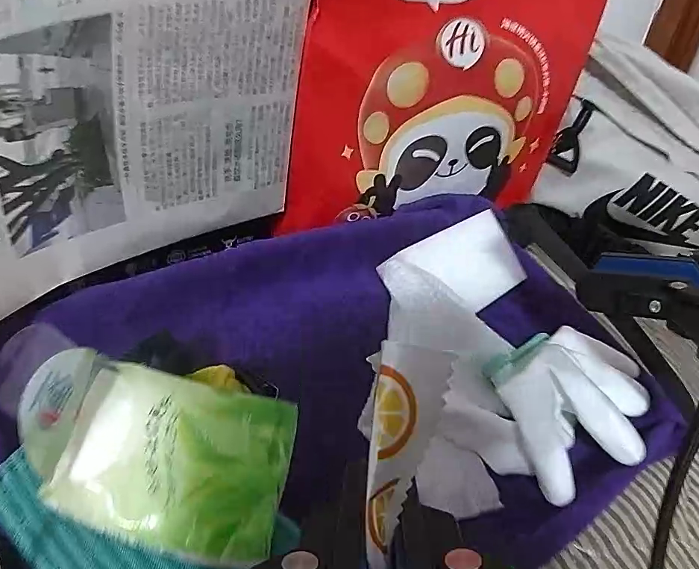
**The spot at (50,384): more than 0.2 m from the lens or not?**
no

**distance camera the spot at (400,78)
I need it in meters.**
about 0.247 m

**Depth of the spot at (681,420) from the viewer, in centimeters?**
about 20.7 cm

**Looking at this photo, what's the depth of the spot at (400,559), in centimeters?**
about 7.3 cm

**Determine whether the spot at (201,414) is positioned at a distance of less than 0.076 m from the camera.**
no

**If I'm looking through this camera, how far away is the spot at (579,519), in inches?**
about 6.2 in

